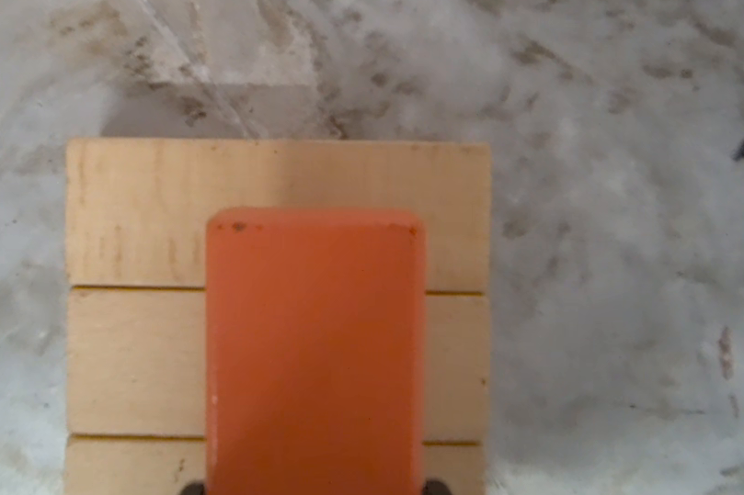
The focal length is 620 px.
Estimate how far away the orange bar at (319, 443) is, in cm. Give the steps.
Physical span ≈ 2.9 cm
Edges: (207, 442), (422, 445)
Apparent span = sqrt((422 - 207)^2 + (445 - 442)^2) = 215 px
Distance = focal length * physical span / apparent span = 620 * 2.9 / 215 = 8.4 cm
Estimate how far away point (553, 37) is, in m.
0.122
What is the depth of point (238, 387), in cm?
8.5
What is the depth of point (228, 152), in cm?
10.9
